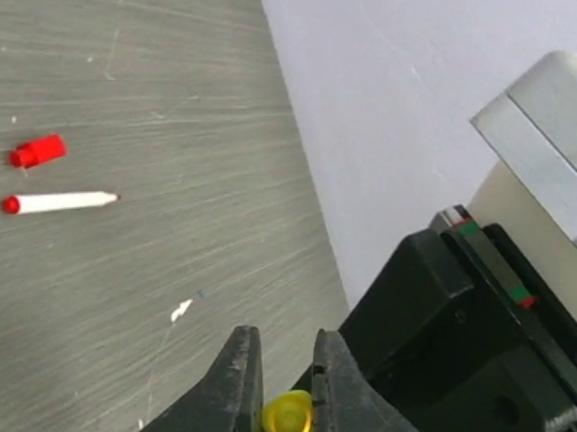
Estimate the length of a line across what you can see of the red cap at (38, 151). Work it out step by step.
Actual size: about 3.3 cm
Edges: (10, 162), (63, 142)
Size in the image = sqrt((63 - 10)^2 + (162 - 142)^2) = 57 px
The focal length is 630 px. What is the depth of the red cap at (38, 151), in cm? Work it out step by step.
Distance = focal length * actual size / size in the image = 630 * 3.3 / 57 = 36.5 cm
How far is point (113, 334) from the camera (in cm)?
38.2
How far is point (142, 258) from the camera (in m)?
0.419
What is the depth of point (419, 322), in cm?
17.0
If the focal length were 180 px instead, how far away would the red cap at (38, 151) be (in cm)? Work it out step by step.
Distance = focal length * actual size / size in the image = 180 * 3.3 / 57 = 10.4 cm
